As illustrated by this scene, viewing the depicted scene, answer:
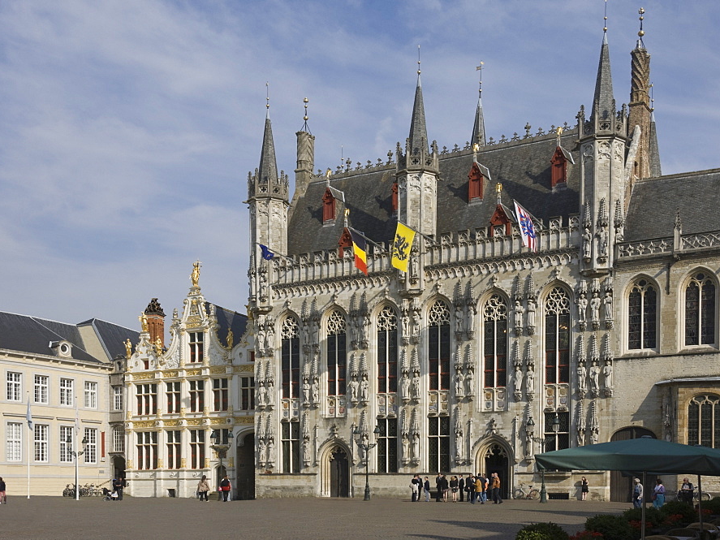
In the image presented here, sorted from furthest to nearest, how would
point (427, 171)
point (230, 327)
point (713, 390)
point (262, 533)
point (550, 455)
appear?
point (230, 327) → point (427, 171) → point (713, 390) → point (262, 533) → point (550, 455)

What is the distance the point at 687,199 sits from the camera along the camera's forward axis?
169ft

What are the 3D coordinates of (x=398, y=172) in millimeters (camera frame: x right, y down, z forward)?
(2126, -5314, 57980)

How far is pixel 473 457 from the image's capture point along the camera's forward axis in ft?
176

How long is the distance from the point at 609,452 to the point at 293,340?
3954 centimetres

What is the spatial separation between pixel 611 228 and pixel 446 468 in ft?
48.9

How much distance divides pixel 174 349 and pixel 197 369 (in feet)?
8.25

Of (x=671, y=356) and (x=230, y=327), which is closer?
(x=671, y=356)

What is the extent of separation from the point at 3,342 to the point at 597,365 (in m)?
40.4

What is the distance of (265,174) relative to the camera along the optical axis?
63.8m

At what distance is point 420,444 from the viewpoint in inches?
2187

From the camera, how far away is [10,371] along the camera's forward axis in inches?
2719

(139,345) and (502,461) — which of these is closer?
(502,461)

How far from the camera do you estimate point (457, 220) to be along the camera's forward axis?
58007 millimetres

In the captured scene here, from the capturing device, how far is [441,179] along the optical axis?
60.8m

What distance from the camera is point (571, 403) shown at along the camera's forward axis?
167 feet

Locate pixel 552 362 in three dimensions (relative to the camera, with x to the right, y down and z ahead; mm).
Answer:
(9454, 4548, 52148)

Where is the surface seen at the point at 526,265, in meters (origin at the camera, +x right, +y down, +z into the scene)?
(8.33, -0.20, 53.16)

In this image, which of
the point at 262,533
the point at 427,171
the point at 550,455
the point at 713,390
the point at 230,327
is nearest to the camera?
the point at 550,455

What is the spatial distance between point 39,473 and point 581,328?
38.2m

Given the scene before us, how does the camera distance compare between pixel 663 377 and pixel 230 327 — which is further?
pixel 230 327

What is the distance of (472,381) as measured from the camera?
177 ft

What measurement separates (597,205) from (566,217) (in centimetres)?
234
